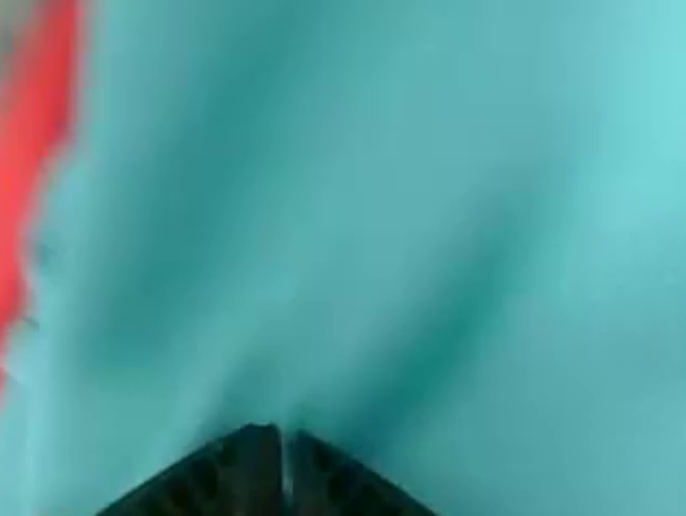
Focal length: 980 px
**Question:** Compute the depth of the spot at (49, 5) in camera coordinates.
**Answer:** Roughly 18.0 centimetres from the viewpoint.

**Question:** which one closer to camera, the spot at (7, 38) or the spot at (239, 484)?
**Answer:** The spot at (239, 484), I think.

**Question:** Distance between the spot at (49, 5) and the spot at (239, 484) please
**Answer:** Best guess: 10.3 centimetres.

**Question:** Say the depth of the spot at (31, 18).
**Answer:** It's 18.1 centimetres away.

**Question:** how far is the spot at (31, 18) from the spot at (7, 38) in real life
**Answer:** About 0.6 centimetres.

